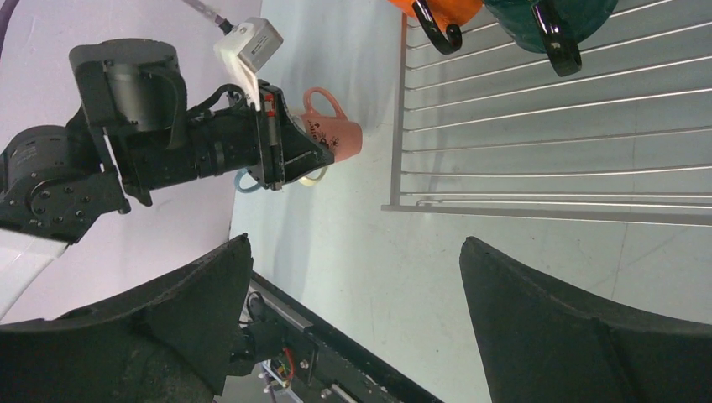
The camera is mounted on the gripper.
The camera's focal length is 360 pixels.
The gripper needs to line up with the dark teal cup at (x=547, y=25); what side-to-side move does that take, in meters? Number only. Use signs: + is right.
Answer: +0.133
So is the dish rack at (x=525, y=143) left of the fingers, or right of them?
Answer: right
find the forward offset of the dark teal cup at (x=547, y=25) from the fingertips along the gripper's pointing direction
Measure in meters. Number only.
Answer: 0.169
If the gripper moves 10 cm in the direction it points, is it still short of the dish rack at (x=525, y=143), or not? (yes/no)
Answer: Yes
